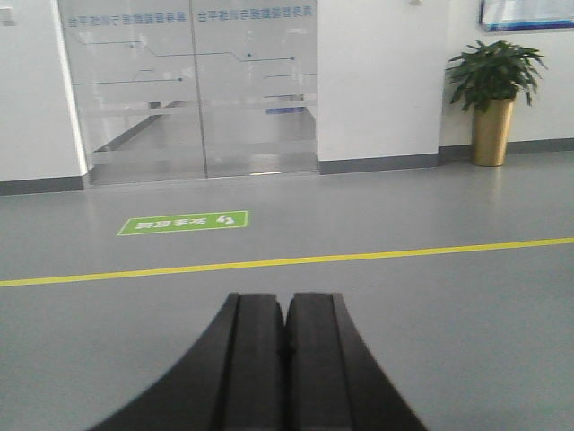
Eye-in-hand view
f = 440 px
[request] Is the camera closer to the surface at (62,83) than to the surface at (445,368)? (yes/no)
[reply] no
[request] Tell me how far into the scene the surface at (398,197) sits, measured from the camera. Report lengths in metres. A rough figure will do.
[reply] approximately 2.8 metres
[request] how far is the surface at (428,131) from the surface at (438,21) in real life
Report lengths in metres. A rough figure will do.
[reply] approximately 0.8 metres
